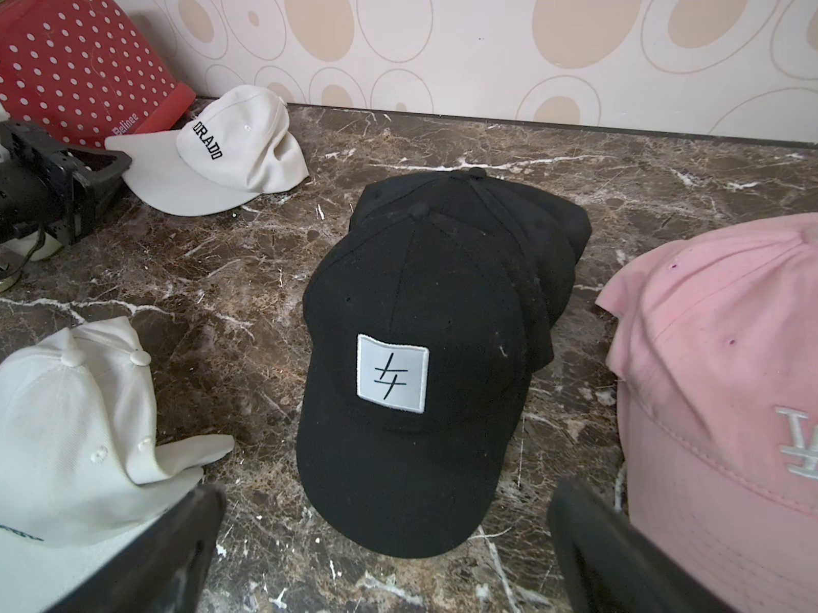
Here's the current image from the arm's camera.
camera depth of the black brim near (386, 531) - 236 mm
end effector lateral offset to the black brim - 3 mm left
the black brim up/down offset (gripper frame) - 148 mm down
